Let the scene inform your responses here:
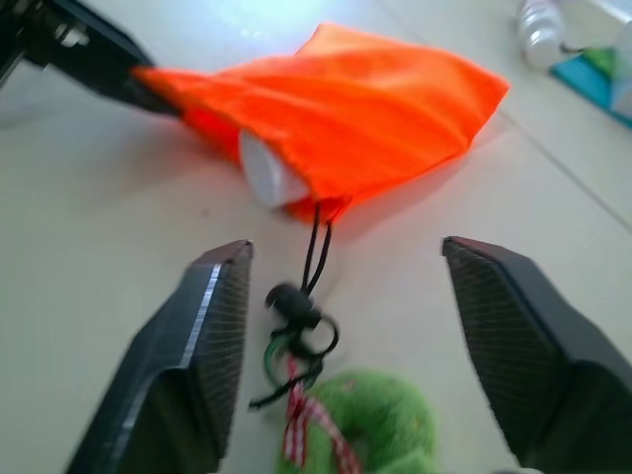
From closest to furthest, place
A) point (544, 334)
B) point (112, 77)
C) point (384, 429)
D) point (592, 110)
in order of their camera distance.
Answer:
1. point (544, 334)
2. point (384, 429)
3. point (112, 77)
4. point (592, 110)

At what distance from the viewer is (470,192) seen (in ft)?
0.82

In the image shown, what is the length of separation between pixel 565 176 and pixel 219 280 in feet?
0.98

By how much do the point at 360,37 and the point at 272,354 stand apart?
252 millimetres

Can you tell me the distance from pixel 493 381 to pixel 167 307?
0.210 feet

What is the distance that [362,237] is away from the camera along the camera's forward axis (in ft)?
0.67

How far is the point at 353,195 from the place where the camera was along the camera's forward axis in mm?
184

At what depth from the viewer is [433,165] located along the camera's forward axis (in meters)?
0.23

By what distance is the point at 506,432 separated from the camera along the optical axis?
2.85 inches

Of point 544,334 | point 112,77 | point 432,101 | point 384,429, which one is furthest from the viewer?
point 432,101

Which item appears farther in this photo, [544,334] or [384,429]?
[384,429]

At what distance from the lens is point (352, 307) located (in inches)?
6.76

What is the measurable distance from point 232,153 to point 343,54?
10.3 centimetres

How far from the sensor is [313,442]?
0.13m

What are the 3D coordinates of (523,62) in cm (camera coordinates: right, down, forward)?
(22.6, -18.5, 41.0)

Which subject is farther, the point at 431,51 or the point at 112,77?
the point at 431,51

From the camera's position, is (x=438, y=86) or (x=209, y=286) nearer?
(x=209, y=286)

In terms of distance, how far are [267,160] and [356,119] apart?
0.06 m

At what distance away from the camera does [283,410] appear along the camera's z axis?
0.14 m

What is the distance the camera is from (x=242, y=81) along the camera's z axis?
0.19 metres

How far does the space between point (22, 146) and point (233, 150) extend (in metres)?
0.10

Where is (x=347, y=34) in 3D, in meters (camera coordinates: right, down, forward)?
(0.027, -0.154, 0.295)

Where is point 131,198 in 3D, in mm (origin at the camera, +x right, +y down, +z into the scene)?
(-87, -18, 187)
